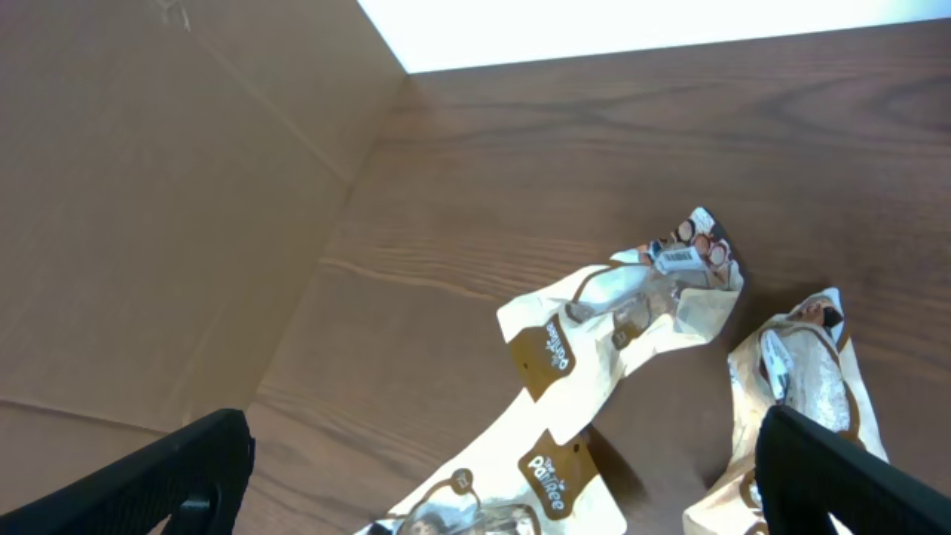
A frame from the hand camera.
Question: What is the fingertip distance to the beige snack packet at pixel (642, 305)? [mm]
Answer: 349

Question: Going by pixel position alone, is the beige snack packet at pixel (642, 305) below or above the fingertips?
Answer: above

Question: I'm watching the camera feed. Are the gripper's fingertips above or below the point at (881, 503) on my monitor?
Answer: above

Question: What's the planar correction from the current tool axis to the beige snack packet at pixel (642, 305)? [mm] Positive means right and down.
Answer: [140, 139]

